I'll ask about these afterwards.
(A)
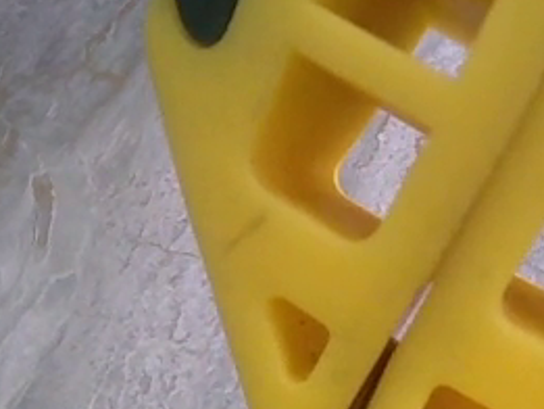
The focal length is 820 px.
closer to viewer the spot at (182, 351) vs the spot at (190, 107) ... The spot at (190, 107)
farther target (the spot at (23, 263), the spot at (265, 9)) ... The spot at (23, 263)
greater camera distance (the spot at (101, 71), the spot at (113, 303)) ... The spot at (101, 71)
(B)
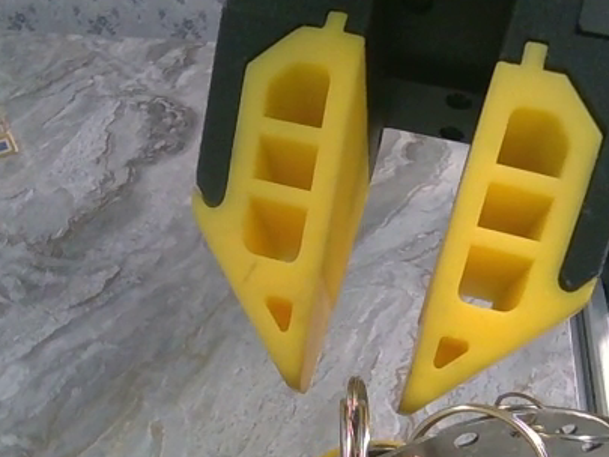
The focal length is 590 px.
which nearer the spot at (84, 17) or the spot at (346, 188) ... The spot at (346, 188)
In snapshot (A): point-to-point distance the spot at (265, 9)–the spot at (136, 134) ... 21.5 cm
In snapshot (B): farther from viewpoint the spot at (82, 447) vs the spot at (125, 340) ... The spot at (125, 340)
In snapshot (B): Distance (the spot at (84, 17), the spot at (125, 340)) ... 59.6 cm
